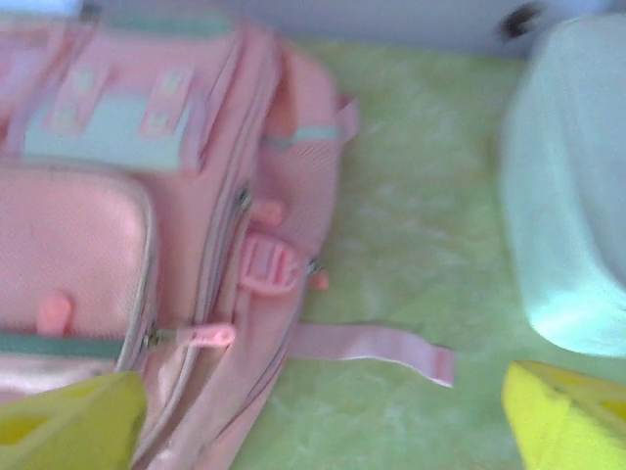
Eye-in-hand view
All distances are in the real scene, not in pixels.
Distance (the spot at (436, 263), the spot at (529, 228)): 70 mm.
depth reading for the spot at (529, 228): 270 mm.
est. distance the spot at (547, 220) to the spot at (567, 297): 51 mm.
camera-to-spot at (529, 166) distance: 276 mm.
the spot at (115, 336) distance from lens: 184 mm.
the spot at (152, 80) depth (from camera): 261 mm.
